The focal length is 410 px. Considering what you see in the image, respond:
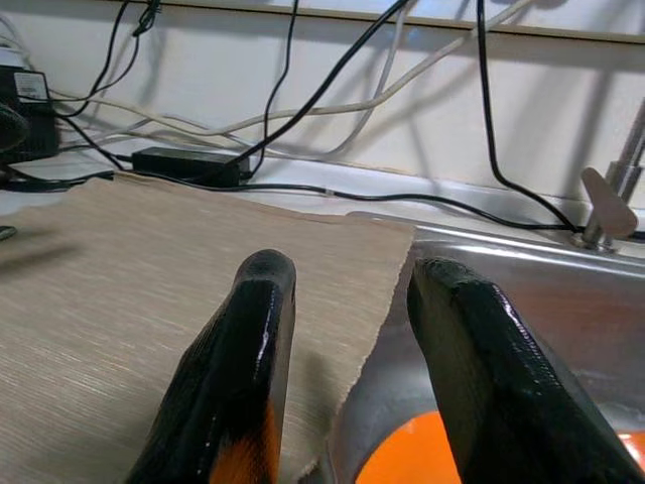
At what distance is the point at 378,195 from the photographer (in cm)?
50.1

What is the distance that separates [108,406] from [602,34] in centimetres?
50.7

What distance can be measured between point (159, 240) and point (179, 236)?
0.057ft

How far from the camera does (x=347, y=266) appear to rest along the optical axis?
0.30m

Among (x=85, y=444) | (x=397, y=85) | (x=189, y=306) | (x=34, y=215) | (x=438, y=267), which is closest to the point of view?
(x=438, y=267)

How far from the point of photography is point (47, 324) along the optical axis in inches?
8.28

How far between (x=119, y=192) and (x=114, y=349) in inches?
10.26

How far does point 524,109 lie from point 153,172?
0.44 m

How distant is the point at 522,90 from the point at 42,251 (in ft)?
1.59

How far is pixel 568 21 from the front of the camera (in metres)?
0.39

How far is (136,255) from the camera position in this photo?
0.964 feet

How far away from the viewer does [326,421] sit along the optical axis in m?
0.17

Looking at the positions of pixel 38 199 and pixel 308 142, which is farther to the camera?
pixel 308 142

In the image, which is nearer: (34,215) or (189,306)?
(189,306)

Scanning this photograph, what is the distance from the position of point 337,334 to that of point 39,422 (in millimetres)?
139

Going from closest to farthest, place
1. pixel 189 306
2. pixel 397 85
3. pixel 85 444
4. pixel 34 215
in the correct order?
pixel 85 444 < pixel 189 306 < pixel 34 215 < pixel 397 85

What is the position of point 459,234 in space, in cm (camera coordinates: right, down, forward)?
(14.1, -0.1, 41.4)

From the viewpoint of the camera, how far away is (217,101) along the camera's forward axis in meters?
0.52

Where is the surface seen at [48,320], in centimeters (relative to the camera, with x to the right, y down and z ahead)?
(-14.7, 4.6, 21.4)

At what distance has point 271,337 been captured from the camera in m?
0.07

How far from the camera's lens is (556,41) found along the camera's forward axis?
0.42m

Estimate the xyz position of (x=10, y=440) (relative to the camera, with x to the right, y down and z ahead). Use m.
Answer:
(-0.115, 0.075, 0.146)

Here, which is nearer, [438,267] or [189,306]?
[438,267]
